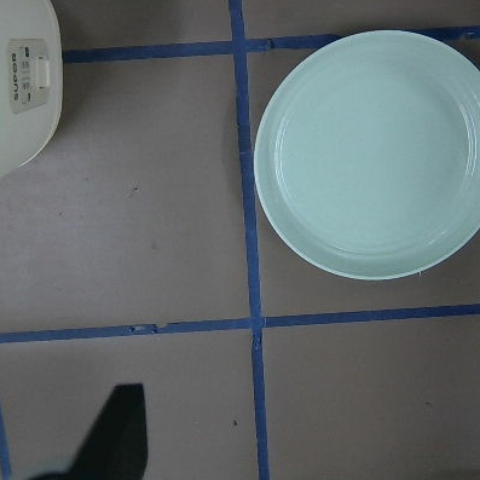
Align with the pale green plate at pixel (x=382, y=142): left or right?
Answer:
right
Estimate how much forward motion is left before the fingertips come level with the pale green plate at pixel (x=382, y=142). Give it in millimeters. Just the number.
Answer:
303
